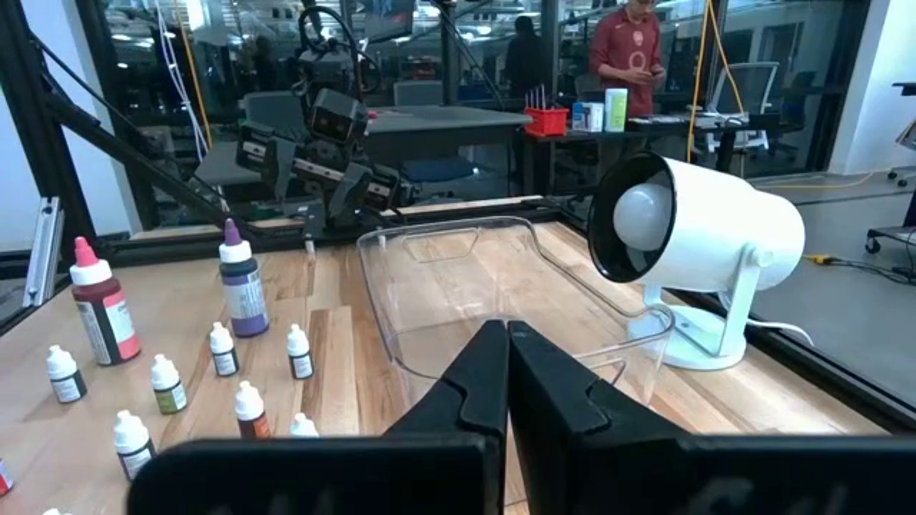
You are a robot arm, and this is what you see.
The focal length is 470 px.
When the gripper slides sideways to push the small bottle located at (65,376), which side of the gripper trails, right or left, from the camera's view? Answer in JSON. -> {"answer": "right"}
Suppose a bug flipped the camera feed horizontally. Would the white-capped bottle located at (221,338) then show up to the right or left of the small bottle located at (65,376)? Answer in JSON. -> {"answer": "left"}
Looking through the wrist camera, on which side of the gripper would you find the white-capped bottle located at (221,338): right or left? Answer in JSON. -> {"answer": "left"}
